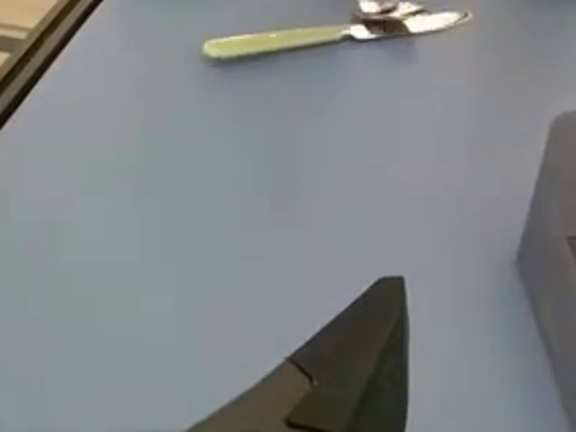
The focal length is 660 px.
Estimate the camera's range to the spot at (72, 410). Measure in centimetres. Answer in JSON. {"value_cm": 27.3}
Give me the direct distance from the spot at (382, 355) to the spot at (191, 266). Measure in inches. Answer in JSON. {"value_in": 9.9}
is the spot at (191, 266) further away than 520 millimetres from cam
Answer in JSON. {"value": false}
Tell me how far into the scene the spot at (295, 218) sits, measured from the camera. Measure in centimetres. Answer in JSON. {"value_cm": 34.6}
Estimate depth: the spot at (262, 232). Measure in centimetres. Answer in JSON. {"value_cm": 33.8}
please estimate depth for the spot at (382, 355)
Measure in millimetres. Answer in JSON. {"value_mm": 77}
